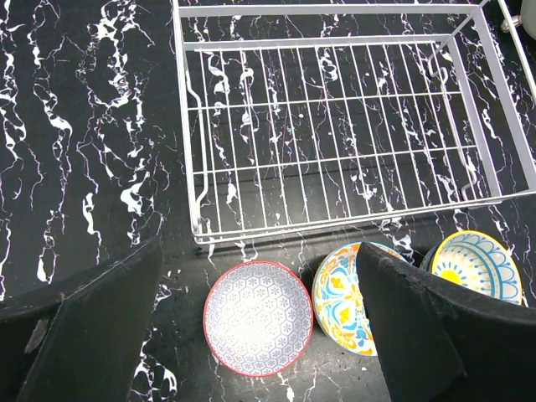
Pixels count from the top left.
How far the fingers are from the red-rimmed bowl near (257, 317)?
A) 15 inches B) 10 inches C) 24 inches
B
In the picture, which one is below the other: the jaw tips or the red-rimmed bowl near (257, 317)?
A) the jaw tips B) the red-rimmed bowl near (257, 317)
B
